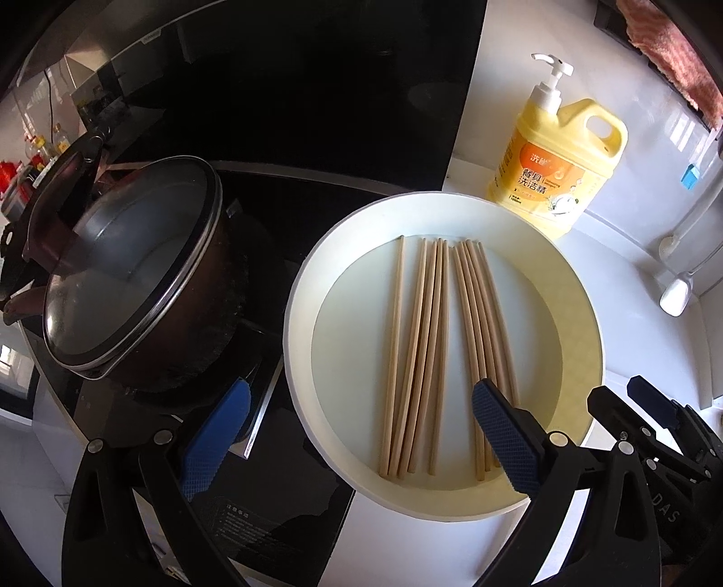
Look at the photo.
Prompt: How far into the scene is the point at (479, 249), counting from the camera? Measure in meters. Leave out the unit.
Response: 0.290

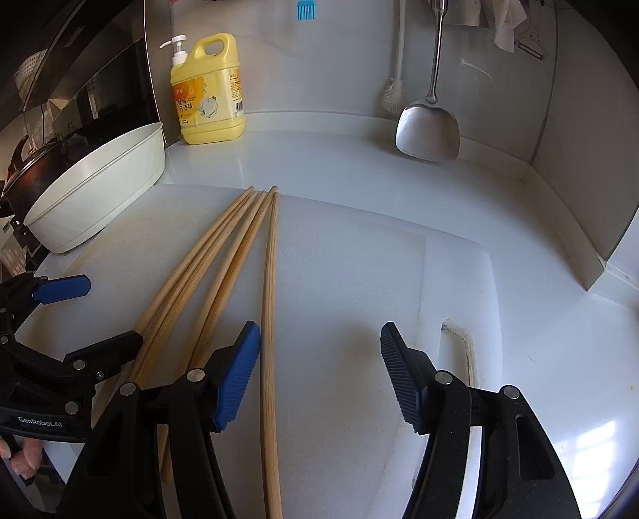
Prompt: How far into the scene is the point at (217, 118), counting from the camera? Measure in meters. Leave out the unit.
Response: 0.347

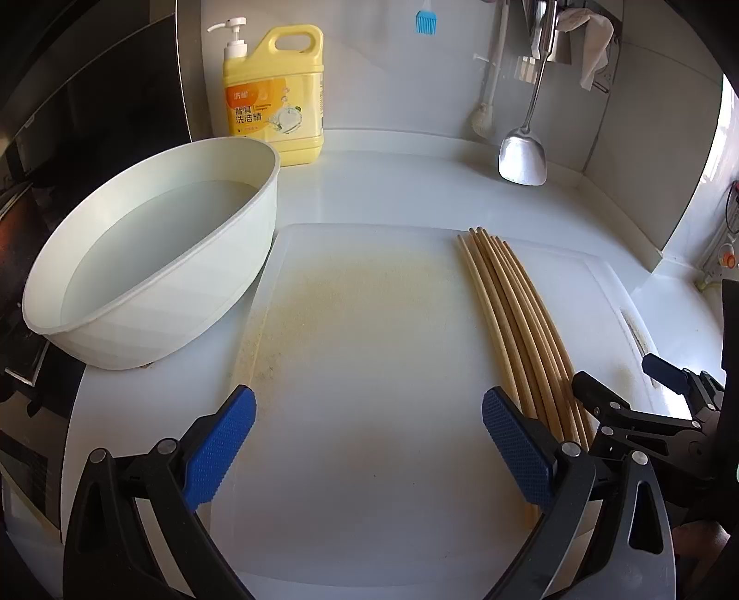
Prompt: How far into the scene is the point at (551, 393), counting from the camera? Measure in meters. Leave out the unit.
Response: 0.147

